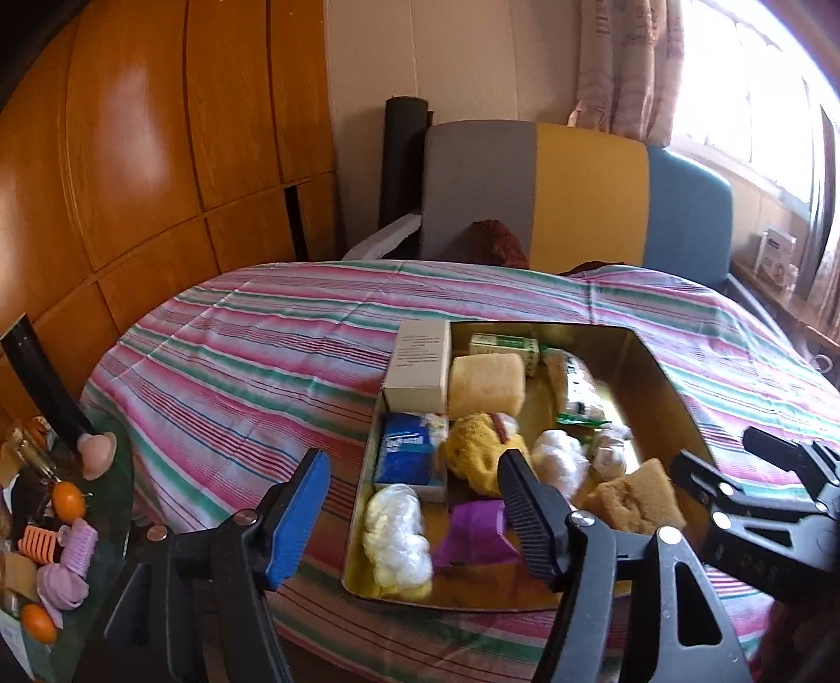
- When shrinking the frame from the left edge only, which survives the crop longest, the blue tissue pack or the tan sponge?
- the tan sponge
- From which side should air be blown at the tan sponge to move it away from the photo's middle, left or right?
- left
